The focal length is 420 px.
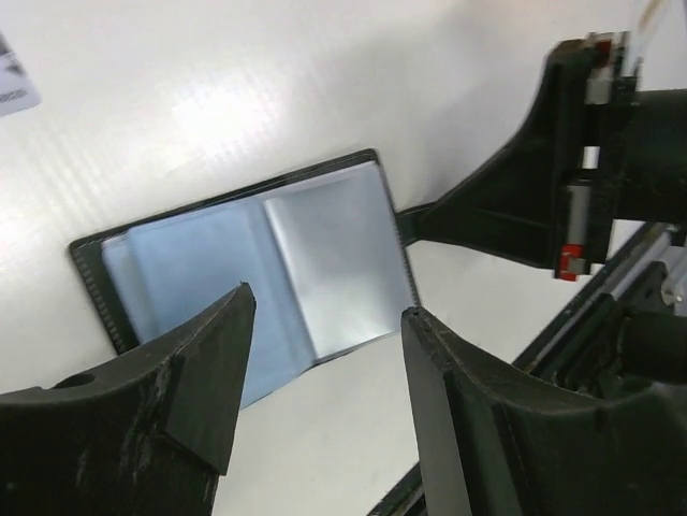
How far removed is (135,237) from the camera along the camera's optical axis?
0.18 metres

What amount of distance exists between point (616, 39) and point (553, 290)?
8.56 inches

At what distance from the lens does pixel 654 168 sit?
0.17m

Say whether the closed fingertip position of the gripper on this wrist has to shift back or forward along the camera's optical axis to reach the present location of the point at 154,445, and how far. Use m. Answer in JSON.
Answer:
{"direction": "back", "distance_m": 0.076}

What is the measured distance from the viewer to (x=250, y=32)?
8.11 inches

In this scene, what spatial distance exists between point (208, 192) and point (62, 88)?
0.227 feet

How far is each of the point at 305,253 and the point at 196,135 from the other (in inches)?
2.97

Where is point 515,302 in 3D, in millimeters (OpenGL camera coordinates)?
(131, -30, -323)

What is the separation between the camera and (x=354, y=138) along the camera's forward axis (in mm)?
240

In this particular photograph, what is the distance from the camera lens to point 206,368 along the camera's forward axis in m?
0.10

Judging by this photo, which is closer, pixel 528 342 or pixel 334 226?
pixel 334 226

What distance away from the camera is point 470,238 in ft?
0.78

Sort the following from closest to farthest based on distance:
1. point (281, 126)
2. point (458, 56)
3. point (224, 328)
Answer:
point (224, 328) → point (281, 126) → point (458, 56)

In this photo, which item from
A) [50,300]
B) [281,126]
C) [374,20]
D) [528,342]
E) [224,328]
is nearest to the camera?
[224,328]

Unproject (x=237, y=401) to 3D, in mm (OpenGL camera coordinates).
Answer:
(-33, -42, -128)

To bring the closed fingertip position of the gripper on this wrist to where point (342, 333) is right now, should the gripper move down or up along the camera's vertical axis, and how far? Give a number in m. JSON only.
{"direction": "down", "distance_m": 0.020}

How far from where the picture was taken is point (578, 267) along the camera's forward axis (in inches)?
7.60

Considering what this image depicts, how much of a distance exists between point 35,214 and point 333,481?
0.666 feet

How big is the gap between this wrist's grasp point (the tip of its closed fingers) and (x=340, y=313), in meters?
0.08

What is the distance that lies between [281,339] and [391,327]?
0.220 feet

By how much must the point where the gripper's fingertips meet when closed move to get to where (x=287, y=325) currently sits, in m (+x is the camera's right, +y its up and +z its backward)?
(-0.024, -0.013, -0.066)

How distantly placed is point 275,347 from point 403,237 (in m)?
0.10

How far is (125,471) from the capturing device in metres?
0.06

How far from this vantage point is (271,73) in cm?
21.3

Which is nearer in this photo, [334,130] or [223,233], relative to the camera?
[223,233]

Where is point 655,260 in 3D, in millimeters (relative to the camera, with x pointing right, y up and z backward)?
(326, 3, -438)

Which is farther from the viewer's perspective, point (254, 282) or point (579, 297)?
point (579, 297)
